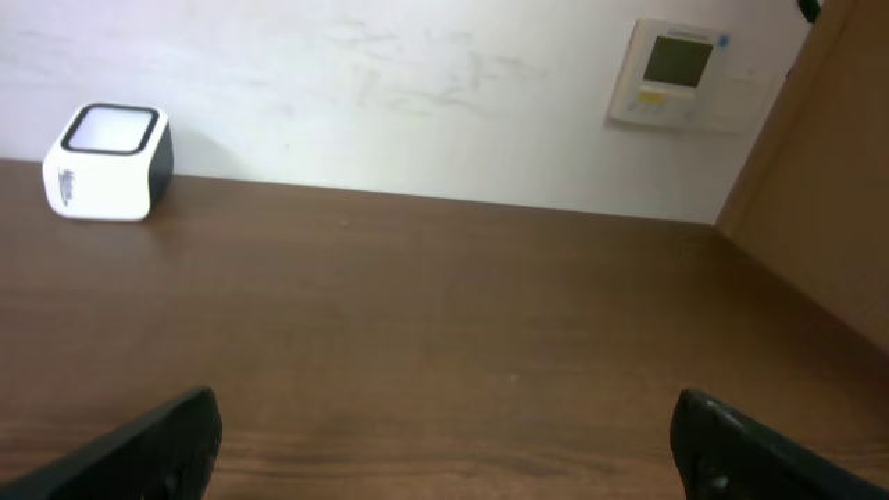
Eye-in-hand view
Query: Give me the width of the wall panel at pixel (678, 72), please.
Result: I'd estimate 56 mm.
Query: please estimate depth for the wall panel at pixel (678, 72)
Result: It's 626 mm away.
